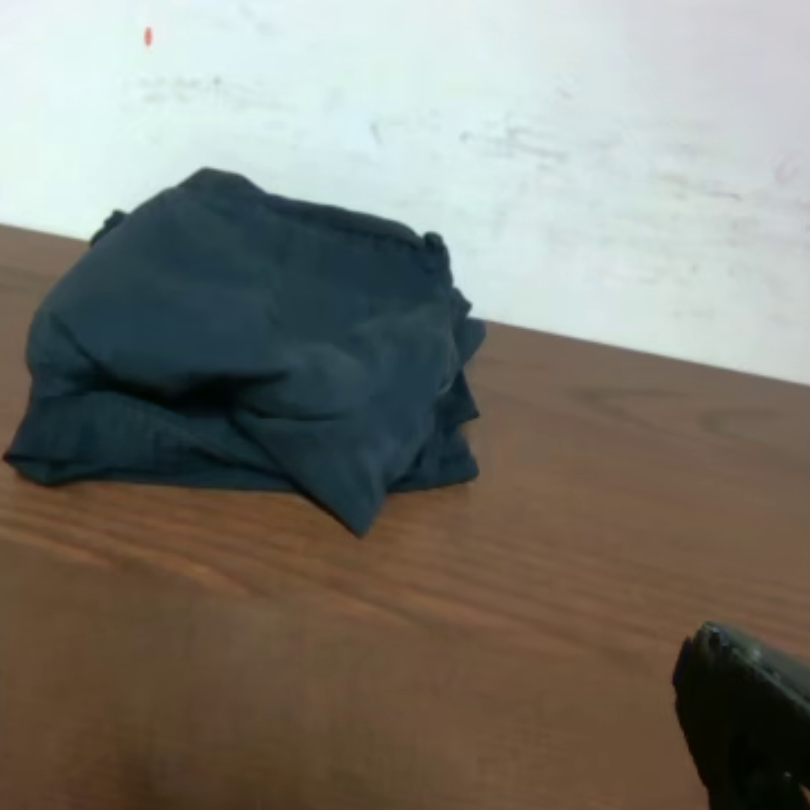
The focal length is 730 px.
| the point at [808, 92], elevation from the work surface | 215mm |
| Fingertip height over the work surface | 164mm |
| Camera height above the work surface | 243mm |
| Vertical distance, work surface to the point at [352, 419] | 50mm |
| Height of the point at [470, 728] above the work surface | 0mm |
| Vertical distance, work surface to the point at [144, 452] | 17mm |
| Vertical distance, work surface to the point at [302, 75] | 156mm |
